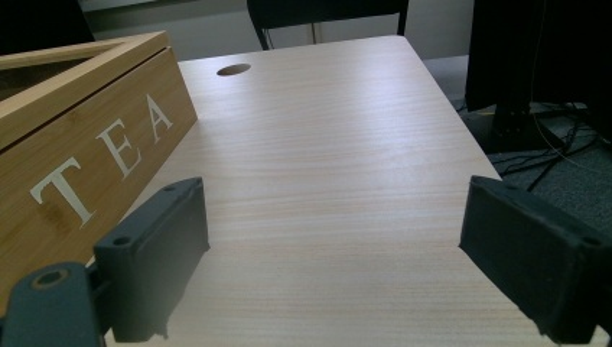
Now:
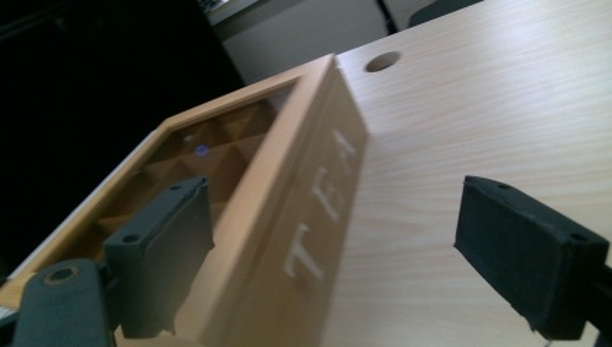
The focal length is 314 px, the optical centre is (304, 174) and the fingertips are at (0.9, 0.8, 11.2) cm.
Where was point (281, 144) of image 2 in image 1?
[67, 78]
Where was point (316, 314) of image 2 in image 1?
[69, 253]
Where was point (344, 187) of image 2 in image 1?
[147, 150]
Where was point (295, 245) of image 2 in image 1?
[55, 174]
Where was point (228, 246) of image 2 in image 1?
out of view
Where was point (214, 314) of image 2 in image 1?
out of view
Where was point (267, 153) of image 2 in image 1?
[48, 84]
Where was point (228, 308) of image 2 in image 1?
out of view
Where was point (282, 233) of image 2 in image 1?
[36, 153]
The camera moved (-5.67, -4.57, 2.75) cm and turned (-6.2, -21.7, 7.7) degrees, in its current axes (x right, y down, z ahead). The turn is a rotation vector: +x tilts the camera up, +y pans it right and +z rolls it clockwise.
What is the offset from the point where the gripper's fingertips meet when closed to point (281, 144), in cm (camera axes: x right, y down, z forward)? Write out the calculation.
Same point in image 1: (67, 78)
Lens distortion: small
Without the rotation = (67, 78) rotated by (6.2, 21.7, -7.7) degrees = (203, 82)
Parallax in x = 203 - 281 = -78 px
Pixels from centre = 203 - 304 = -101 px
Depth = (focal length * move right - pixels from centre * move ahead) / parallax = (314 * (-5.67) - (-101) * 2.75) / (-78) = (-1780.38 - (-277.75)) / (-78) = -1502.63 / (-78) = 19.3 cm
Right of the camera = (x - centre x) * depth / focal length = (281 - 304) * 19.3 / 314 = -1.4 cm
Down from the camera = (y - centre y) * depth / focal length = (144 - 174) * 19.3 / 314 = -1.8 cm
From the fingertips = (right, down, depth) - fingertips = (-1.4, -1.8, 19.3) - (0.9, 0.8, 11.2) = (-2.3, -2.6, 8.1) cm
Between the fingers? no
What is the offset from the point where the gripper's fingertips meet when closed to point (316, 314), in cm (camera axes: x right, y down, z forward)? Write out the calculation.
Same point in image 1: (69, 253)
Lens distortion: small
Without the rotation = (69, 253) rotated by (6.2, 21.7, -7.7) degrees = (230, 225)
Parallax in y = 225 - 314 = -89 px
Pixels from centre = 225 - 174 = 51 px
Depth = (focal length * move down - pixels from centre * move ahead) / parallax = (314 * (-4.57) - 51 * 2.75) / (-89) = (-1434.98 - 140.25) / (-89) = -1575.23 / (-89) = 17.7 cm
Right of the camera = (x - centre x) * depth / focal length = (316 - 304) * 17.7 / 314 = 0.7 cm
Down from the camera = (y - centre y) * depth / focal length = (314 - 174) * 17.7 / 314 = 7.9 cm
From the fingertips = (right, down, depth) - fingertips = (0.7, 7.9, 17.7) - (0.9, 0.8, 11.2) = (-0.2, 7.1, 6.5) cm
Between the fingers? no
